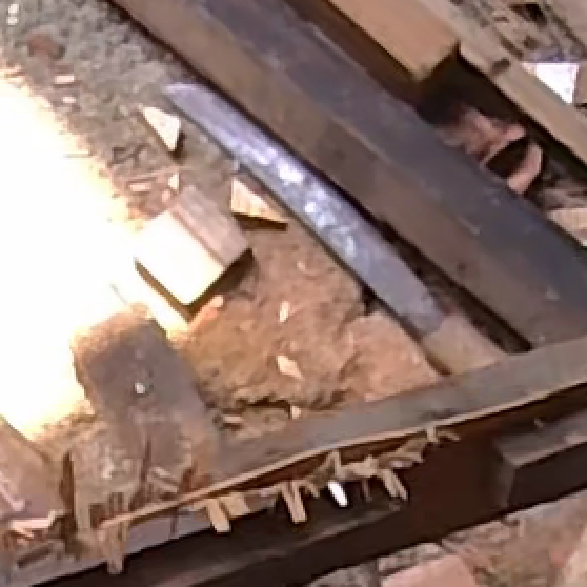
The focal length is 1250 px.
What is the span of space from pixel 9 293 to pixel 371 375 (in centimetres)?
24.6

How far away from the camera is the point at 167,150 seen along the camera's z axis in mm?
858

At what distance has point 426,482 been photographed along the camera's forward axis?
0.57m

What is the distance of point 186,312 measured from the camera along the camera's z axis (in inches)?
32.29

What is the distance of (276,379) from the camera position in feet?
2.68

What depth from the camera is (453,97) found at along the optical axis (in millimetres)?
873

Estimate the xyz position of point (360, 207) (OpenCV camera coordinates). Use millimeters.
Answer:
(43, -56, 823)

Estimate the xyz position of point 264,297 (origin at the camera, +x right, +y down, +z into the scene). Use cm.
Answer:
(-2.0, 0.3, 83.4)

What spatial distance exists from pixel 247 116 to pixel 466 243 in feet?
0.60

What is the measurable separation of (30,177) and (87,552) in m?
0.43

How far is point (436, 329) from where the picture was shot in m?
0.80

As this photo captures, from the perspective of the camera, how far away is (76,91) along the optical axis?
873 millimetres

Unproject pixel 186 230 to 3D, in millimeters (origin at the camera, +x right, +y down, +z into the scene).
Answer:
(-71, -41, 824)

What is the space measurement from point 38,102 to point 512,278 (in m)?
0.35

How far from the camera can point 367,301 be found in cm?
83.8

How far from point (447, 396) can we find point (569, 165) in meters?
0.32

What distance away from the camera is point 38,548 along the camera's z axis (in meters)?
0.47
